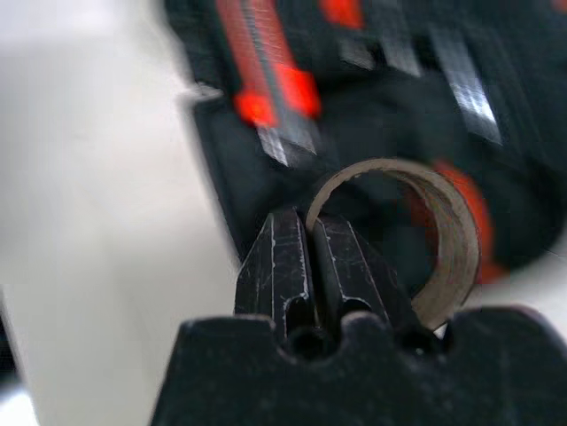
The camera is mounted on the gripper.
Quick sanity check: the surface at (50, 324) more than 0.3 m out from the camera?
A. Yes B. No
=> B
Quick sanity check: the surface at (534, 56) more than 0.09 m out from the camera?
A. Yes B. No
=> A
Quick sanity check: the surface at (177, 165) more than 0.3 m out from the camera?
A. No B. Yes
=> A
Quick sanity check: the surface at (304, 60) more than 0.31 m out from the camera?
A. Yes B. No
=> B
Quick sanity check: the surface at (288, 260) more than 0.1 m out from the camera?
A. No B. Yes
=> A
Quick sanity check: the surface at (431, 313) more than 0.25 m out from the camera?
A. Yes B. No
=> B
